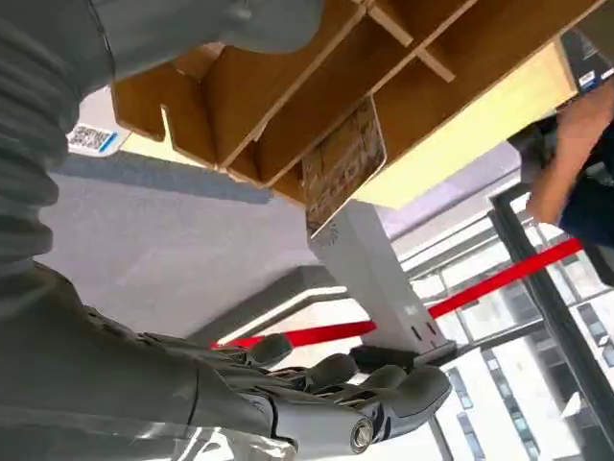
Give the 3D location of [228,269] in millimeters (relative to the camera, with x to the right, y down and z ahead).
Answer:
(-599, 303, 3267)

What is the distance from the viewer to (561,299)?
9.714 ft

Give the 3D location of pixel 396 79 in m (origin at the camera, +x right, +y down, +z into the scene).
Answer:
(0.043, -0.072, 0.195)

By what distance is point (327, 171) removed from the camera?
0.618 ft

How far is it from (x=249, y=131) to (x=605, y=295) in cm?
354.6

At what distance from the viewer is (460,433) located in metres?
3.339

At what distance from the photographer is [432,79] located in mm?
181

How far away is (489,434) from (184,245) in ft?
9.152

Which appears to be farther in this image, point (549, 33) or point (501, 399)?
point (501, 399)

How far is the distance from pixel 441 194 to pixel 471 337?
1242mm

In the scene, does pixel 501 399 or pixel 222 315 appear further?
pixel 222 315

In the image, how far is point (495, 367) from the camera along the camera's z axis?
3.254 m

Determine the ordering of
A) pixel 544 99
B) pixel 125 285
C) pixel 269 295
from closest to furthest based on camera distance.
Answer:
1. pixel 544 99
2. pixel 125 285
3. pixel 269 295

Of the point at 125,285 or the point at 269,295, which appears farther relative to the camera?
the point at 269,295

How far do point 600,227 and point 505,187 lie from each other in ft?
8.268

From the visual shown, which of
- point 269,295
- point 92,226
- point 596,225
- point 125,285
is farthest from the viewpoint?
point 269,295

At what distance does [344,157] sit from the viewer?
17.8 cm

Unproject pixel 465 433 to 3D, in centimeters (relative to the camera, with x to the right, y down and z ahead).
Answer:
(131.5, 168.2, 331.6)

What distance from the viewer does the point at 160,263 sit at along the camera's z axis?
2782 mm

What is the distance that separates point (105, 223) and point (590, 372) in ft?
10.378

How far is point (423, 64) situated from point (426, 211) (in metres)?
3.191

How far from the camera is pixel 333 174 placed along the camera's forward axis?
0.600ft

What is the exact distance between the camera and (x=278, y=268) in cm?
359.9
